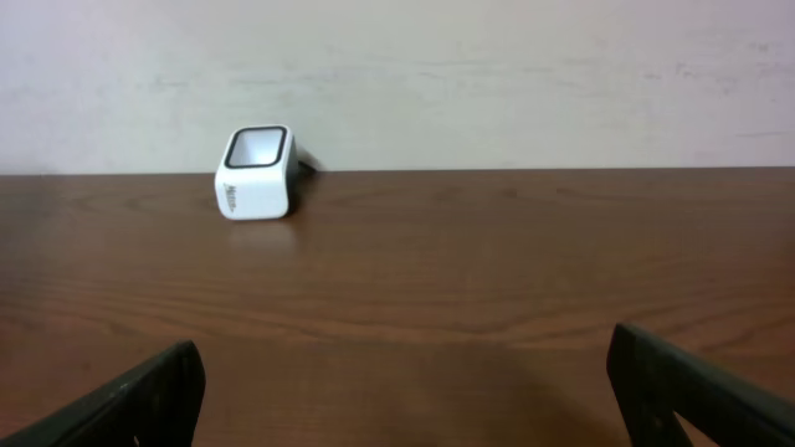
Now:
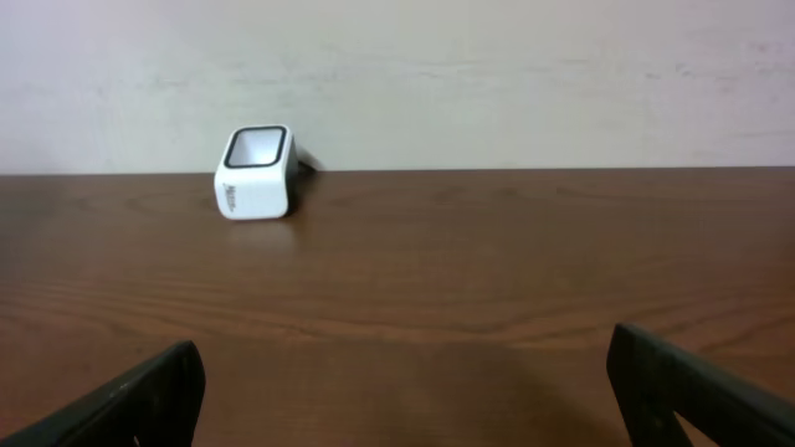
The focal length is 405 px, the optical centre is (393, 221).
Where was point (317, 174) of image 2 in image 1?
[317, 174]
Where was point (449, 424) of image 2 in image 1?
[450, 424]
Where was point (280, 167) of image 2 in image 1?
[280, 167]
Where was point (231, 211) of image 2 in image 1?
[232, 212]
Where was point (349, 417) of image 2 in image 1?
[350, 418]
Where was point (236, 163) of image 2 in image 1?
[237, 163]
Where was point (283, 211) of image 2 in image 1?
[284, 212]
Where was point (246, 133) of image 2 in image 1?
[246, 133]
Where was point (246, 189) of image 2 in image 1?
[247, 189]
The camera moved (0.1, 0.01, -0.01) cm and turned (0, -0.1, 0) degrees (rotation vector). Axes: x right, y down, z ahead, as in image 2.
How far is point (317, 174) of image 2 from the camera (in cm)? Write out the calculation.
In image 1: (317, 174)
Lens distortion: small
Without the rotation = (317, 174) rotated by (0, 0.1, 0) degrees = (318, 174)
Shift in x = 318 − 317 = 1 px, too small to triangulate
Depth ≈ 60.9 cm
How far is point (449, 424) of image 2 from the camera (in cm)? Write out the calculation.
In image 1: (450, 424)
Lens distortion: small
Without the rotation = (450, 424) rotated by (0, 0.1, 0) degrees = (451, 424)
Shift in x = 451 − 449 = 2 px, too small to triangulate
Depth ≈ 25.8 cm
